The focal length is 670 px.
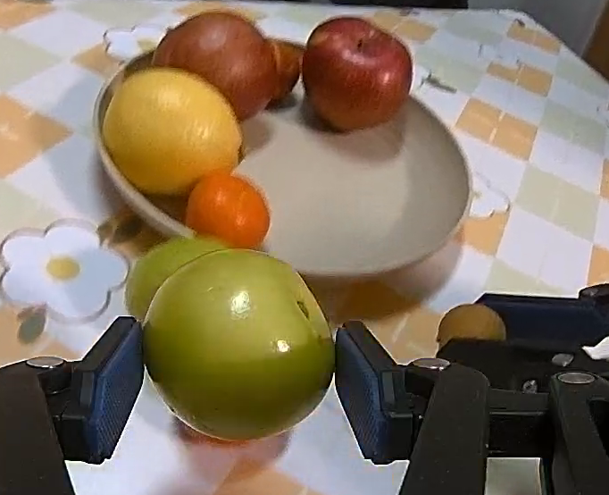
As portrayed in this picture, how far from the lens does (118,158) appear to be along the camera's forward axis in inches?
11.20

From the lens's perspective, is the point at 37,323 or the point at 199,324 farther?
the point at 37,323

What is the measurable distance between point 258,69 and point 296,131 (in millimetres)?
56

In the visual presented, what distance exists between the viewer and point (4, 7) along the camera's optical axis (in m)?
0.413

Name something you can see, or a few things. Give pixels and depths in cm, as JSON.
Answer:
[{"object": "green apple", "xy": [238, 346], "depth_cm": 13.7}]

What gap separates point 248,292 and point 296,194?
19.8 cm

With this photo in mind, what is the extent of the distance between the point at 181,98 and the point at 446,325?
0.481 ft

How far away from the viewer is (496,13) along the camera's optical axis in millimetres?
644

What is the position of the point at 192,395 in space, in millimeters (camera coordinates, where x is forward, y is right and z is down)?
(139, -23, 32)

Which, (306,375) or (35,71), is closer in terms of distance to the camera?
(306,375)

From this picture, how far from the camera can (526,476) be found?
0.821 feet

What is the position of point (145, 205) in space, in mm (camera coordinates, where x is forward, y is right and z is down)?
(270, -66, -17)

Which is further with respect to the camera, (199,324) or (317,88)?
(317,88)

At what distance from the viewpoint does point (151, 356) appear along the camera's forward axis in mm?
144

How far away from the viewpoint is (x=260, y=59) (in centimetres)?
32.5

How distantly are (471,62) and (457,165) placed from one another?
200 millimetres

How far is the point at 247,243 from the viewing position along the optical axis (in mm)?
280

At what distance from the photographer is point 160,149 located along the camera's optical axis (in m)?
0.280
